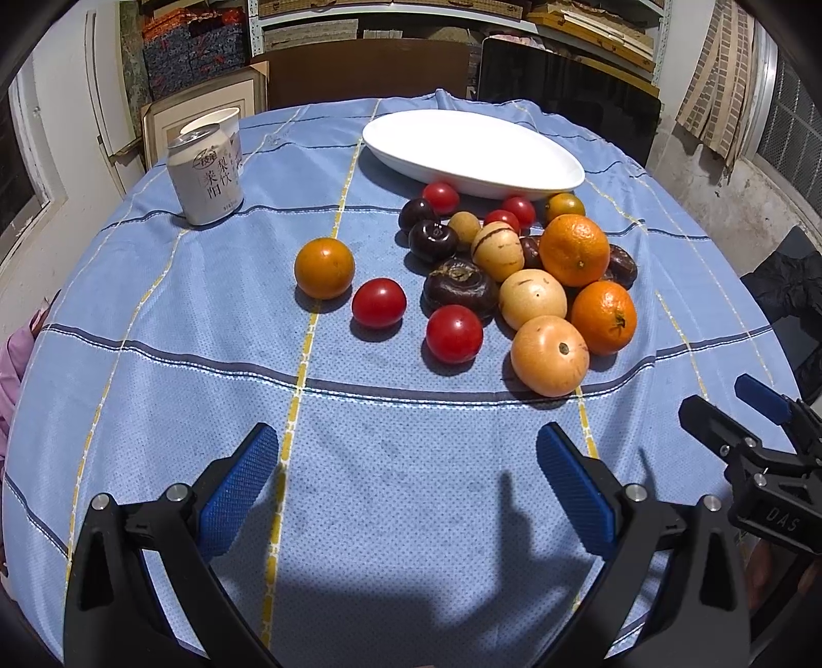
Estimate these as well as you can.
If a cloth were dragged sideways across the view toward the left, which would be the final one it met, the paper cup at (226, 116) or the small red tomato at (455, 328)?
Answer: The paper cup
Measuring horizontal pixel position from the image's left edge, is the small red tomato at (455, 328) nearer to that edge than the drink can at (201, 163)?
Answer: No
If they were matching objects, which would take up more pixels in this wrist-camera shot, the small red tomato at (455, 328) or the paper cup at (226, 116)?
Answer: The small red tomato
